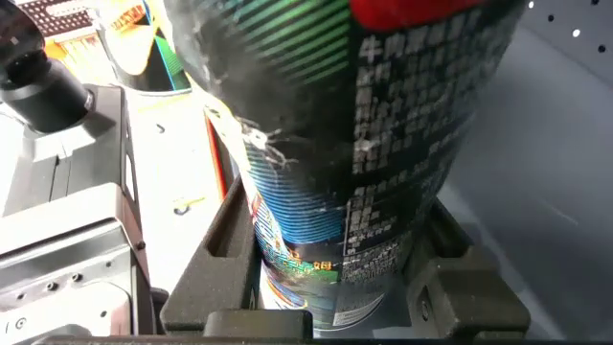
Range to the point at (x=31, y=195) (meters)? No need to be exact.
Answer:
Its depth is about 0.36 m.
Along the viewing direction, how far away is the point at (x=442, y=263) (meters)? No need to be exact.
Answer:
I'd say 0.08 m.
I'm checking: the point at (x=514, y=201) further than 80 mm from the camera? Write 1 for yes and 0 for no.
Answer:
1
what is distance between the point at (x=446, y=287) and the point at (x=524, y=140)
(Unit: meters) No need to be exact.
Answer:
Around 0.21 m, point to point.
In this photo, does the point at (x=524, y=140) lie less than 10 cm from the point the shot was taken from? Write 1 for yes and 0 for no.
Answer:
0
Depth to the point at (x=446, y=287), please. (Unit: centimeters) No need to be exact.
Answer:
It's about 7 cm away.
